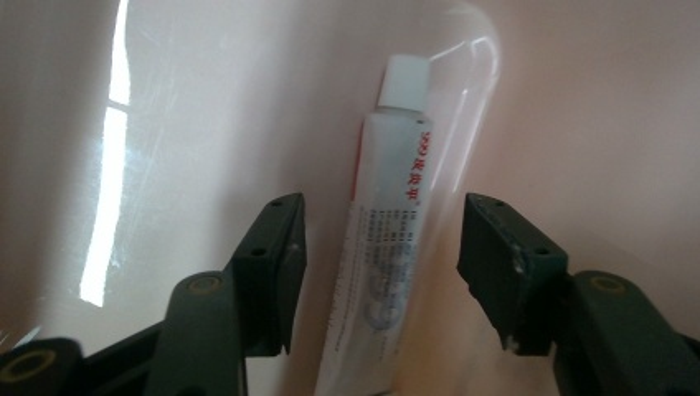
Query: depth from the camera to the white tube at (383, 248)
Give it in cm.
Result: 11.8 centimeters
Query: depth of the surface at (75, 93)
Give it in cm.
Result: 9.5 centimeters
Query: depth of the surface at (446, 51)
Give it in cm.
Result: 12.6 centimeters
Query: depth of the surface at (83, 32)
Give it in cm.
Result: 9.3 centimeters
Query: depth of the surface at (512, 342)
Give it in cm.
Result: 7.3 centimeters
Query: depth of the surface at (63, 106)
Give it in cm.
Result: 9.5 centimeters
